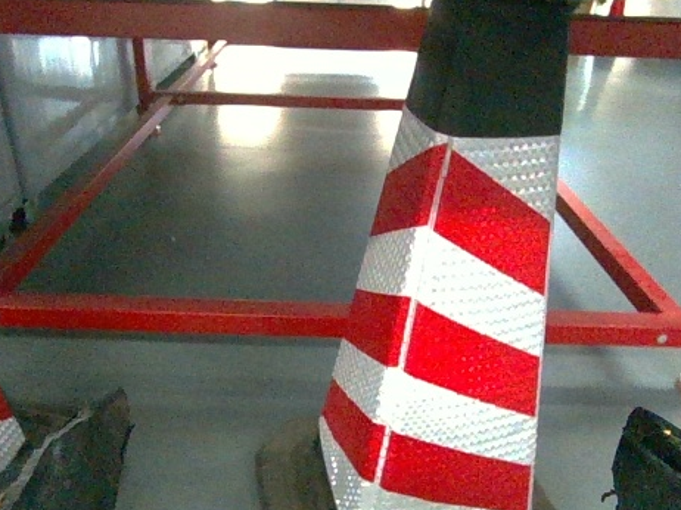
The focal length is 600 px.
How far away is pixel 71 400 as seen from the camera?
0.904m

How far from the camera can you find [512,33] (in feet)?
1.457

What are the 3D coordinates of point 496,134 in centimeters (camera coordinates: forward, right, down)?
(46.4, 11.8, -9.1)

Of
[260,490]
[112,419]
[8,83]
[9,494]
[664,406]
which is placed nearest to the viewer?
[9,494]

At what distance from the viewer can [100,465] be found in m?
0.088

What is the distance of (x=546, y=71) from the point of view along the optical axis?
45.8 centimetres

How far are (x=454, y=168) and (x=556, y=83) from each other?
0.099m

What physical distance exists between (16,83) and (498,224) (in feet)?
3.982

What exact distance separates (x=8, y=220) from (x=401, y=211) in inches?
42.97

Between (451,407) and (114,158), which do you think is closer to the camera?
(451,407)

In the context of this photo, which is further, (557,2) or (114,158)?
(114,158)

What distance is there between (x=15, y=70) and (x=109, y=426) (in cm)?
143.7

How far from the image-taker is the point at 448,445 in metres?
0.564

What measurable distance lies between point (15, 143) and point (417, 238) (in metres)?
1.156

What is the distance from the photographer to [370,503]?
57.9 centimetres

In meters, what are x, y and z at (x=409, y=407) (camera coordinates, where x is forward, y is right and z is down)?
(0.540, 0.063, 0.141)

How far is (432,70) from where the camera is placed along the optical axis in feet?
1.556

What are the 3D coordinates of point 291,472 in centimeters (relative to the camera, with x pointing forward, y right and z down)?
(77.5, -6.6, 29.1)

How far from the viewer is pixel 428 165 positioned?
47.2 cm

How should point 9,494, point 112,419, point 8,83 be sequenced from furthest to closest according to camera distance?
point 8,83
point 112,419
point 9,494

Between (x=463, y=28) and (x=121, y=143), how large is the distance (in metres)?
1.366

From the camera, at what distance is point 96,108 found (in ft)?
5.834
